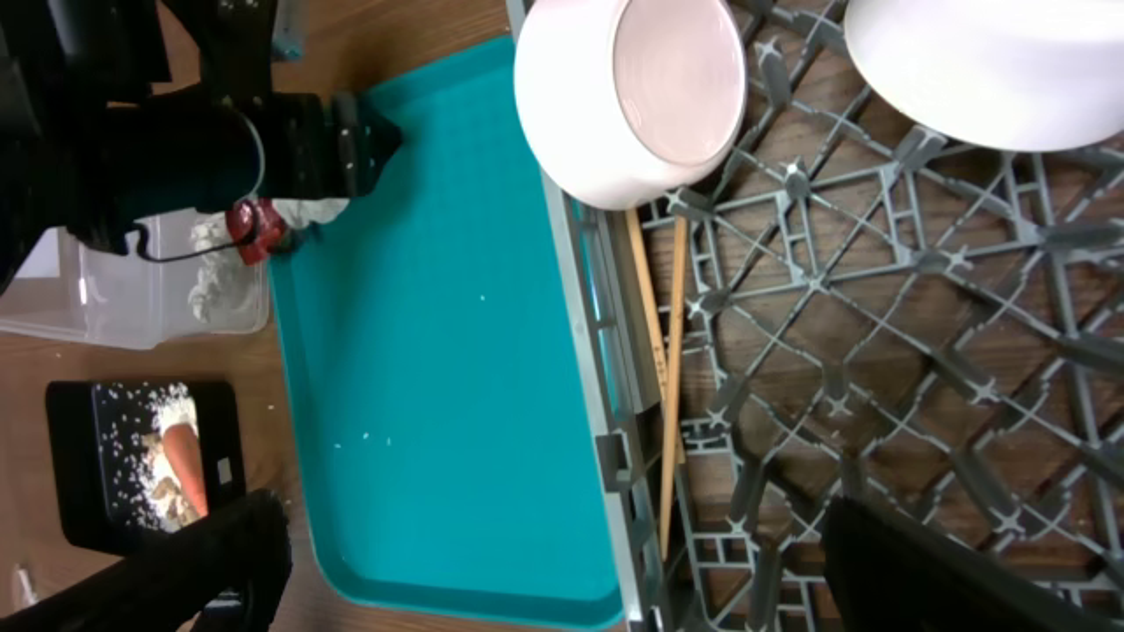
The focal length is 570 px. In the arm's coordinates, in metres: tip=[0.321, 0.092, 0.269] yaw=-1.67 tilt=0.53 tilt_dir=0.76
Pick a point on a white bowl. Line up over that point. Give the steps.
White bowl: at (629, 64)
Where the gripper would land: (741, 335)
Gap right in the picture ≈ -0.036 m
Gap up in the picture ≈ 0.125 m
Picture right, in the arm's axes = (cos(yaw), sin(yaw)) = (cos(-1.67), sin(-1.67)) = (-0.099, -0.995)
Picture up, in the arm's axes = (-sin(yaw), cos(yaw)) = (0.995, -0.099)
Move = gap right · picture right + gap up · picture up = -0.036 · (-0.099, -0.995) + 0.125 · (0.995, -0.099) = (0.128, 0.023) m
Goal = tip + move = (0.321, 0.092) + (0.128, 0.023) = (0.449, 0.115) m
Length of the move = √(0.128² + 0.023²) = 0.130 m
Lined up to begin with (within 0.02 m)? 0.130 ≥ 0.02, so no
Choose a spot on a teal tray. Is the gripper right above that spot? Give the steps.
Teal tray: at (450, 480)
Where the gripper would land: (741, 335)
Gap right in the picture ≈ -0.214 m
Gap up in the picture ≈ -0.128 m
Picture right, in the arm's axes = (cos(yaw), sin(yaw)) = (cos(-1.67), sin(-1.67)) = (-0.099, -0.995)
Picture up, in the arm's axes = (-sin(yaw), cos(yaw)) = (0.995, -0.099)
Move = gap right · picture right + gap up · picture up = -0.214 · (-0.099, -0.995) + (-0.128) · (0.995, -0.099) = (-0.106, 0.226) m
Goal = tip + move = (0.321, 0.092) + (-0.106, 0.226) = (0.215, 0.318) m
Length of the move = √((-0.106)² + 0.226²) = 0.250 m
Lined up (within 0.02 m)? 0.250 ≥ 0.02, so no
